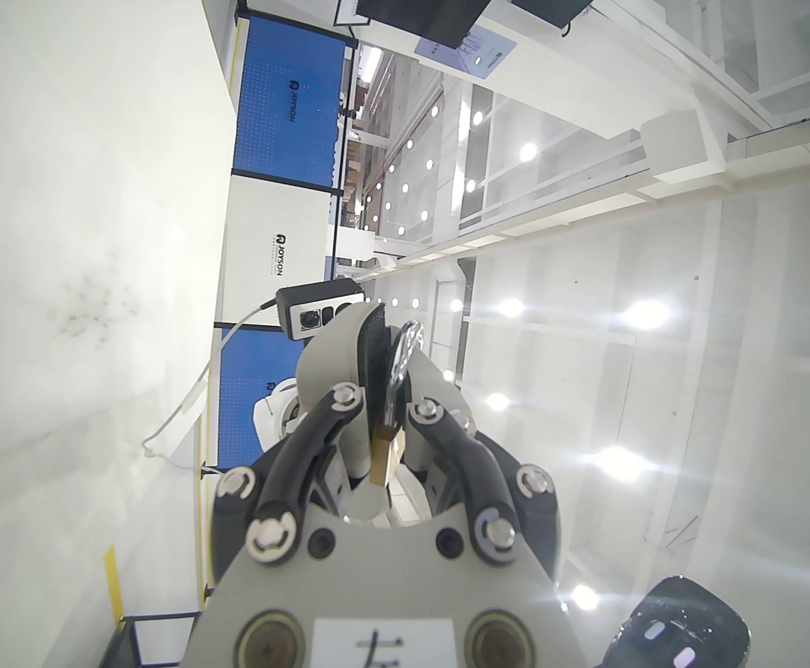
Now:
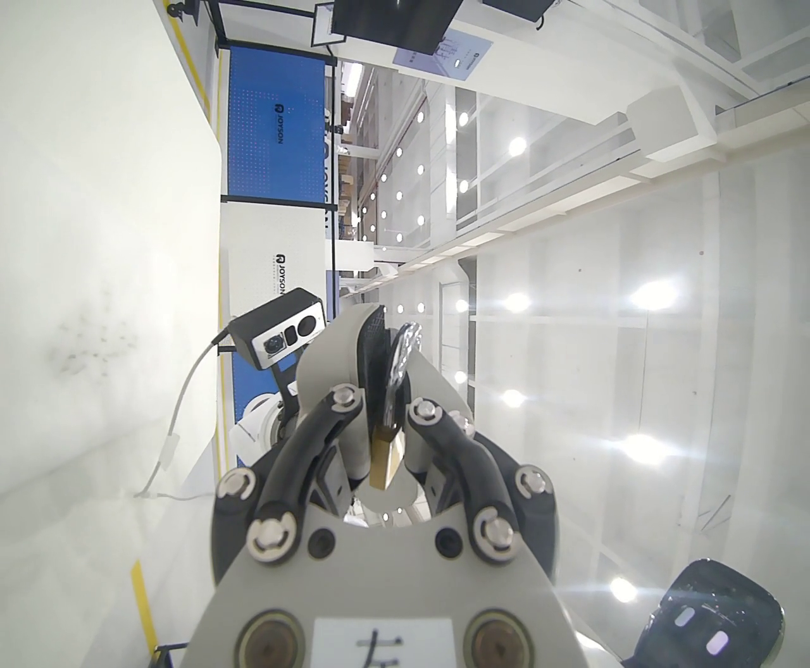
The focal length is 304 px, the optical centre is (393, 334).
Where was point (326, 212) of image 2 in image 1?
[331, 197]
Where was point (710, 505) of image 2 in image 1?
[678, 523]
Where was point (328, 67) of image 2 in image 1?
[348, 49]
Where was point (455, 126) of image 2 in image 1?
[468, 124]
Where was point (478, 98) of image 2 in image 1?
[494, 99]
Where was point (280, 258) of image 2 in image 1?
[280, 238]
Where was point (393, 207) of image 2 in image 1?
[398, 199]
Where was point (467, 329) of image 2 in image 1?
[459, 329]
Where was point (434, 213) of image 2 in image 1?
[438, 210]
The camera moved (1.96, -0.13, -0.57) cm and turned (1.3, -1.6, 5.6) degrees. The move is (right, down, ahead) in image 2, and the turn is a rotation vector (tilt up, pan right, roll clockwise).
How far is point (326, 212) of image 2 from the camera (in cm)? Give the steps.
Same point in image 1: (331, 197)
Lens distortion: small
Without the rotation = (331, 197) rotated by (-1.3, 1.6, -5.6) degrees = (328, 212)
Shift in x = 328 - 326 = 2 px, too small to triangulate
Depth ≈ 314.6 cm
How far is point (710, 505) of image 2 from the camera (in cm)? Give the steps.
Same point in image 1: (678, 523)
Lens distortion: too large to triangulate
Depth ≈ 472.4 cm
